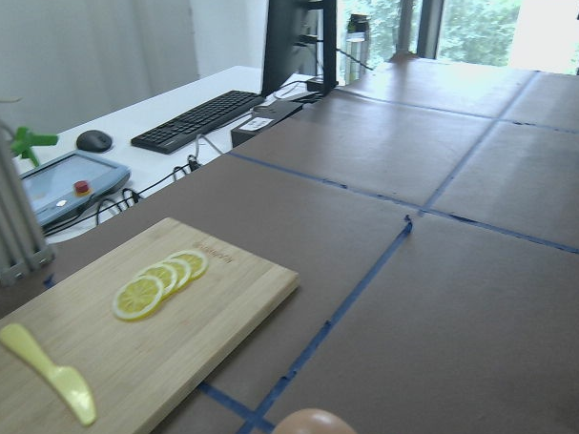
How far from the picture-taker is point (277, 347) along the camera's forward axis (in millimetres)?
441

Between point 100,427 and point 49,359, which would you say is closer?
point 100,427

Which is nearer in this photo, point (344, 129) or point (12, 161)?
point (12, 161)

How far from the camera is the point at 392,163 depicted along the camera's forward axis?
0.748 metres

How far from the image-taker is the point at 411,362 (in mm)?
410

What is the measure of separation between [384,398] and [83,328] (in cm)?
30.4

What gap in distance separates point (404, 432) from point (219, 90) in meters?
1.121

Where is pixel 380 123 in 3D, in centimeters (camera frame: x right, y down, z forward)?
(18.4, -19.0, 90.4)

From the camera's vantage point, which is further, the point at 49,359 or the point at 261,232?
the point at 261,232

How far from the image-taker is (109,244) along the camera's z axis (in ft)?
2.016

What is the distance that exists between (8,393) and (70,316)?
3.74 inches

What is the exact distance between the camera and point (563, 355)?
39.8 cm

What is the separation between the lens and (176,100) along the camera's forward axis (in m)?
1.266

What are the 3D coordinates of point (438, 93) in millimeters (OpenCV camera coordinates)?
(337, -281, 1011)

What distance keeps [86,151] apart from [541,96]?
0.987m

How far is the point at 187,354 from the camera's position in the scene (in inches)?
16.30

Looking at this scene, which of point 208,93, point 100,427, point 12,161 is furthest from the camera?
point 208,93

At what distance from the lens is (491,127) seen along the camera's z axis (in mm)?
823

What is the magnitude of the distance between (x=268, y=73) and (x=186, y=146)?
252 millimetres

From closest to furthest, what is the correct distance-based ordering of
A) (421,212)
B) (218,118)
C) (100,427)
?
(100,427), (421,212), (218,118)

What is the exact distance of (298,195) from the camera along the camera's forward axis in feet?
2.285

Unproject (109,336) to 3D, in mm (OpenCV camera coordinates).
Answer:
(-179, 119, 439)

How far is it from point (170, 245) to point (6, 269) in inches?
7.56
